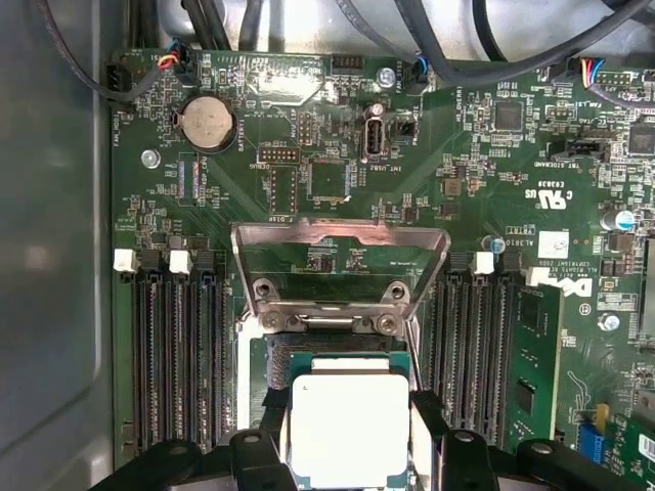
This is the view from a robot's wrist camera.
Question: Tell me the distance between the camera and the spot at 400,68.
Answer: 0.17 meters.

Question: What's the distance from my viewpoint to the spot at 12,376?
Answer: 0.12 meters.

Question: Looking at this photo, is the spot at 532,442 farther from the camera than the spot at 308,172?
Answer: No.

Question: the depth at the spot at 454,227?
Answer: 0.17 meters.

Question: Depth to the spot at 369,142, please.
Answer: 0.16 meters.

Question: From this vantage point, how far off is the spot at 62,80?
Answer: 0.14 meters.

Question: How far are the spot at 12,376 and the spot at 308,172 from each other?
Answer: 0.12 meters.

